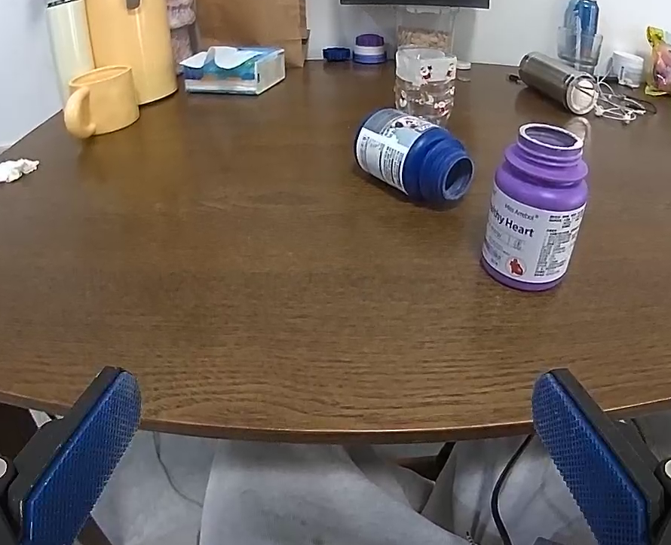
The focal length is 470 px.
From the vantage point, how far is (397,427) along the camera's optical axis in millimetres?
216

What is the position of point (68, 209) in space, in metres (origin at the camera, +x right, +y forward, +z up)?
(-0.254, 0.387, 0.056)

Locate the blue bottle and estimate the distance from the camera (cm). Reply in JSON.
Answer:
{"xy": [414, 159], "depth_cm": 35.0}

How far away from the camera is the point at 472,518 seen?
13.76 inches

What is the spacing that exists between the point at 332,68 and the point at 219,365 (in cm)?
65.1

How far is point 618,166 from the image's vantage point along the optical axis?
0.44 m

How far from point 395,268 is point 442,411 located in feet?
0.39

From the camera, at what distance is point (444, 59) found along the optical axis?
452 mm

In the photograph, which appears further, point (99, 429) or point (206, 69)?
point (206, 69)

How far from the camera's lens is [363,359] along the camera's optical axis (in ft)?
0.82

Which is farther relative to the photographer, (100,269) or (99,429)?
(100,269)

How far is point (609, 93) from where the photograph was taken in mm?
687

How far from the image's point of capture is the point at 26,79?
85.6 centimetres

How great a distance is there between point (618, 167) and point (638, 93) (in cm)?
46.1

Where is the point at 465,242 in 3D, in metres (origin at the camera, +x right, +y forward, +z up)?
(0.096, 0.335, 0.022)

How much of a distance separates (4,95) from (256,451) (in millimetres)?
1076

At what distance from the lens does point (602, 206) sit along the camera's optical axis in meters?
0.38

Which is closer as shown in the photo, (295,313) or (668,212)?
(295,313)

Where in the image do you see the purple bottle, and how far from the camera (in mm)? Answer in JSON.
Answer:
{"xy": [538, 209], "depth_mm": 254}
